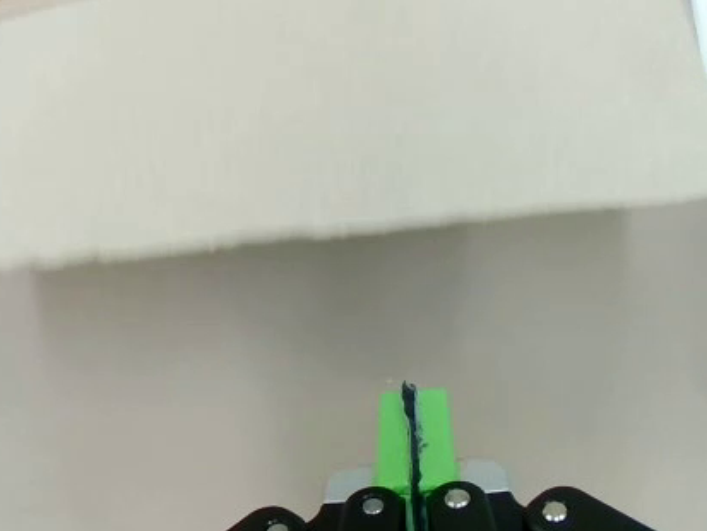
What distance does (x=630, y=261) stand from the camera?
35.3 cm

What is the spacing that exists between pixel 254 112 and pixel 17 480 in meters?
0.32

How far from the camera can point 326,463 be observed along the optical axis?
36.2 cm

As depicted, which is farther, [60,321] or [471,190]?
[60,321]

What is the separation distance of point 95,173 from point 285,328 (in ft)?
0.54

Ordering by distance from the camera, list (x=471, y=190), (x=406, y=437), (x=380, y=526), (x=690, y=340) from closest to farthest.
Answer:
(x=380, y=526) → (x=406, y=437) → (x=471, y=190) → (x=690, y=340)

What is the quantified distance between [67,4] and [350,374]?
0.25 m

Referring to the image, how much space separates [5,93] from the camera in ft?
0.75

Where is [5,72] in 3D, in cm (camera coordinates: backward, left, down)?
(-23.2, 15.2, -8.3)

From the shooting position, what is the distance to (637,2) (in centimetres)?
22.7

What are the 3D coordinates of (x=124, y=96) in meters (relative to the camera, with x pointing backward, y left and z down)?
(-0.226, 0.090, -0.066)

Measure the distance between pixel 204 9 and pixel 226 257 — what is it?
158 mm

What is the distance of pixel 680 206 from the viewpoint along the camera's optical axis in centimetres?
35.0

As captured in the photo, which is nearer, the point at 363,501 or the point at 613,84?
the point at 363,501

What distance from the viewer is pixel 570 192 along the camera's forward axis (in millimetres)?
210

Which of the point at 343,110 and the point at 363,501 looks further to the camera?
the point at 343,110

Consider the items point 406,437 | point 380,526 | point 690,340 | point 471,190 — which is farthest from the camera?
point 690,340

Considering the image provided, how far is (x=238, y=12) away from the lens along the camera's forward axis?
231 mm

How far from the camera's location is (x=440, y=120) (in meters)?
0.22

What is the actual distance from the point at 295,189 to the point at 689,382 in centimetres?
29.7

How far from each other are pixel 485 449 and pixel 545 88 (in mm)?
227

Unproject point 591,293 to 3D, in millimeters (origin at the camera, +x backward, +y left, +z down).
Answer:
(-354, -143, 17)

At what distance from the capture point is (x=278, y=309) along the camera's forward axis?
0.36m
